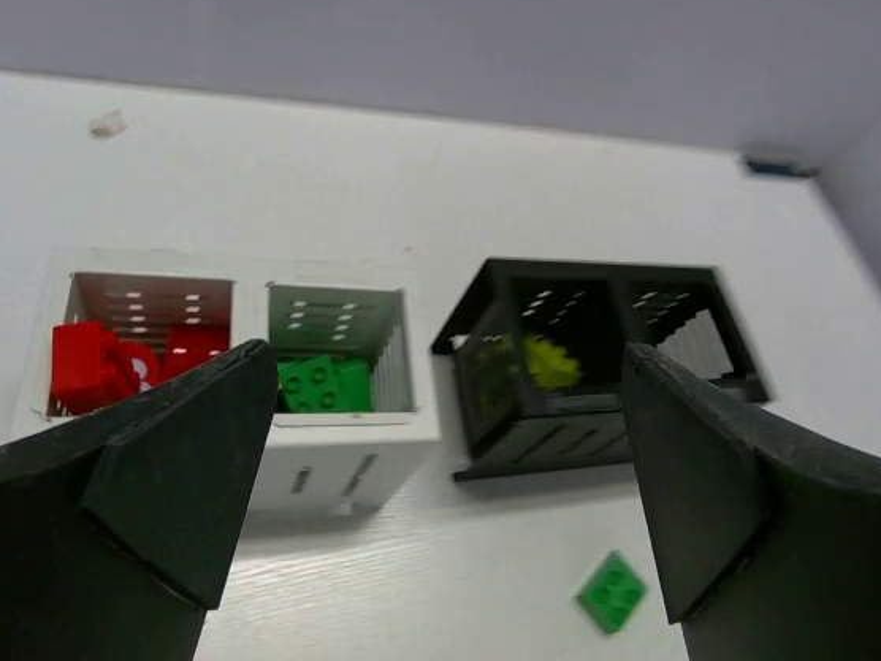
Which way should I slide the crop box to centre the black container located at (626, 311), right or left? Right.
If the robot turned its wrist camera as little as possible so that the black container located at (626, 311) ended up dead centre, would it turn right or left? Right.
